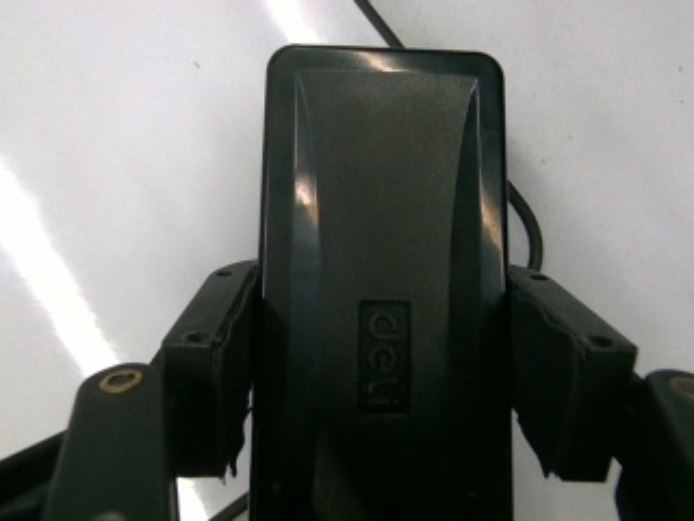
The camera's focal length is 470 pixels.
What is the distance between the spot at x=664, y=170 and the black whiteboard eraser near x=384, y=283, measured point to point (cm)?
11.0 centimetres
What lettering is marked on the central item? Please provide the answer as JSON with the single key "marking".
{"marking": "deli"}
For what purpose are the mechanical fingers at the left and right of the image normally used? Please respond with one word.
Gripping
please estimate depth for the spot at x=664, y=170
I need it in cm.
14.0 centimetres
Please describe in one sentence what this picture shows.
A black rectangular object with rounded corners is positioned between two dark gripper fingers above a glossy white surface, with a black cable visible behind it.
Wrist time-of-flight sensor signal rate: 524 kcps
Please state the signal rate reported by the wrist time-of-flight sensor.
The reported signal rate is 524 kcps.
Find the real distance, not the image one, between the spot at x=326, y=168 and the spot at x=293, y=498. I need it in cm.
5.4 centimetres
